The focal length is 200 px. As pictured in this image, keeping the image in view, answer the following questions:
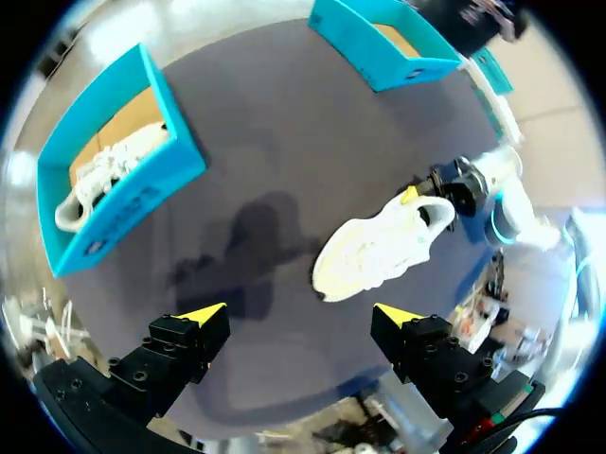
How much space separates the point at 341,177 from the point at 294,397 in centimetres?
51.9

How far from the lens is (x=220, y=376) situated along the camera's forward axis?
334mm

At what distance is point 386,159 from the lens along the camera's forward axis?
1.238ft

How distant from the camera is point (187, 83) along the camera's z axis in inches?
11.28

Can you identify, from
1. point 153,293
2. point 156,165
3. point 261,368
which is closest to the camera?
point 156,165

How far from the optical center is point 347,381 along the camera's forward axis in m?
0.390

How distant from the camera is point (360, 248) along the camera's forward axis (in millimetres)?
301

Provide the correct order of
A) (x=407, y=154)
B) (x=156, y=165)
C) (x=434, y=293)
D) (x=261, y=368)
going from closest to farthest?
(x=156, y=165) → (x=261, y=368) → (x=407, y=154) → (x=434, y=293)

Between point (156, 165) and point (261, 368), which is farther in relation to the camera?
point (261, 368)

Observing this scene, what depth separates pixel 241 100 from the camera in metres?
0.315

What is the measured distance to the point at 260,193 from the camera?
33.4cm

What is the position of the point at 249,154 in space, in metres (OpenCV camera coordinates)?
(-0.092, -0.135, 0.326)

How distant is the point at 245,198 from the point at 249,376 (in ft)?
1.243

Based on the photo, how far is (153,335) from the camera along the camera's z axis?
6.2 cm

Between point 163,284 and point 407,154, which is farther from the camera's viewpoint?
point 407,154

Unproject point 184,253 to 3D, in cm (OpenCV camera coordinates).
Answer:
(-21.0, 4.0, 31.3)

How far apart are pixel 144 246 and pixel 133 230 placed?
41 millimetres

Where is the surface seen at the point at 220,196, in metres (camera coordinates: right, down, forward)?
(-0.140, -0.060, 0.321)

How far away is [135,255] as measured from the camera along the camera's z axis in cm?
29.1

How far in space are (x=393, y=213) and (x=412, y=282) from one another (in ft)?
0.644

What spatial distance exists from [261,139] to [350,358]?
0.500 m

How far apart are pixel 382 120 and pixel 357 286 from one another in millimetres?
355

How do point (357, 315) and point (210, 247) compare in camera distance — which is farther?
point (357, 315)
